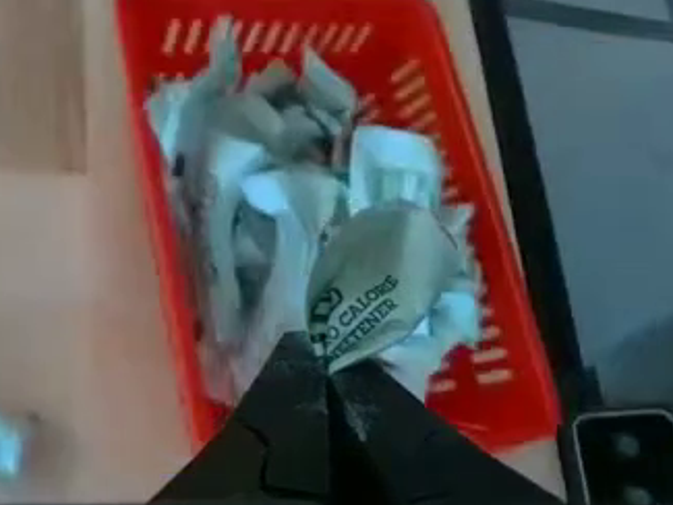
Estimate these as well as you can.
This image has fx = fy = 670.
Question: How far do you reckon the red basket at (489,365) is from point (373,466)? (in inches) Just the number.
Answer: 6.8

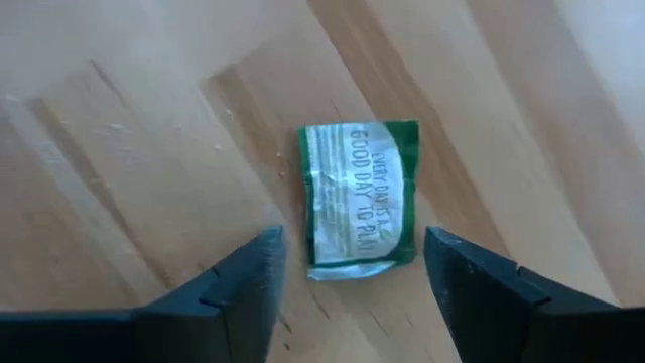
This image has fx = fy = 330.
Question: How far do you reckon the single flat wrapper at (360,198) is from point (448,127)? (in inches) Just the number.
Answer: 1.5

